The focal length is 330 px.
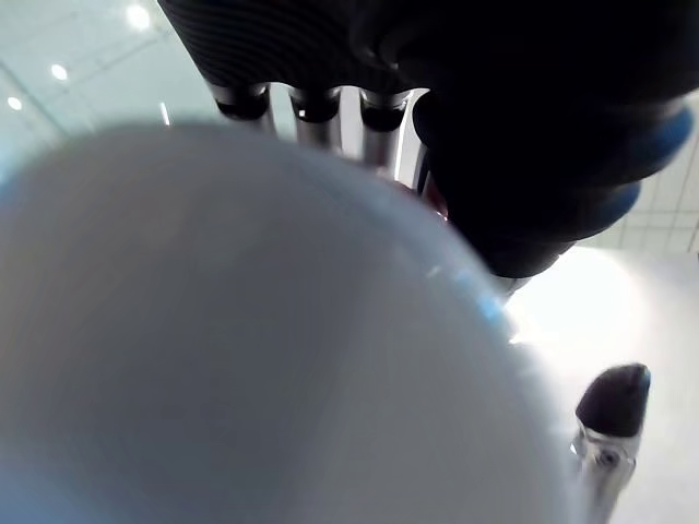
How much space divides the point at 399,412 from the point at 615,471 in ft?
0.693

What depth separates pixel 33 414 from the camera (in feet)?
0.237

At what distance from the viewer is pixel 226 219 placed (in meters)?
0.087

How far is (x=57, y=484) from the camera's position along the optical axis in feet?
0.222

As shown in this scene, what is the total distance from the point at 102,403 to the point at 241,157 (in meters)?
0.069

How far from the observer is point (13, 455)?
6.9 cm

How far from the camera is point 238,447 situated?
0.069 m

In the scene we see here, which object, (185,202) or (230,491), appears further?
(185,202)

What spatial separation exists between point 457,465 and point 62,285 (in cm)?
12.5

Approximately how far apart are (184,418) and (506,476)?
11.3 centimetres

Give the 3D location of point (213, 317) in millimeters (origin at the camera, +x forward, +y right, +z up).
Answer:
(79, -35, -11)

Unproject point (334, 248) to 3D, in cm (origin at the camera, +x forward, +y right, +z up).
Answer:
(8.7, -0.7, 0.6)

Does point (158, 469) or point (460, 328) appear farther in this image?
point (460, 328)

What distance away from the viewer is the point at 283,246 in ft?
0.281

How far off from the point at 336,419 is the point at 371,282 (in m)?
0.034

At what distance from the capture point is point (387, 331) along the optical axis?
0.082 meters

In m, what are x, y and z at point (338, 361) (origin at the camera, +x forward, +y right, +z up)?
(0.076, -0.005, -0.021)

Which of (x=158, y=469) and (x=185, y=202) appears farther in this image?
(x=185, y=202)

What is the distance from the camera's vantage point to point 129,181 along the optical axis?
0.312 ft

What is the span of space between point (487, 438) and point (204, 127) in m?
0.124

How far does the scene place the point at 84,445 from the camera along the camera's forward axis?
0.228ft
